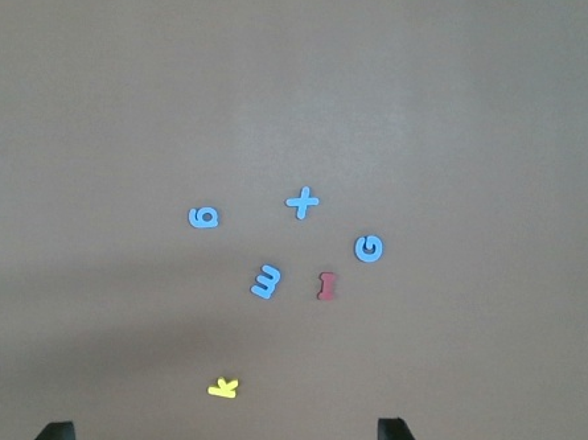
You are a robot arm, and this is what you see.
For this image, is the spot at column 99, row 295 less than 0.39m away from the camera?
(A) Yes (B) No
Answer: (B)
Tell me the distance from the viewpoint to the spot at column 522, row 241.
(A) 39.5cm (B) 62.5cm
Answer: (B)
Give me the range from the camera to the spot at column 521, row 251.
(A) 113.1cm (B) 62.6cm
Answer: (B)
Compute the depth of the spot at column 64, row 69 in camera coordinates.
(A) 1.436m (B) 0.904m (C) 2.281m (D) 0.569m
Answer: (D)
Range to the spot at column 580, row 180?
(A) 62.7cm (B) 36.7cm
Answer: (A)
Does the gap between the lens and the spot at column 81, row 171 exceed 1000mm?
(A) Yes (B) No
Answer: (B)
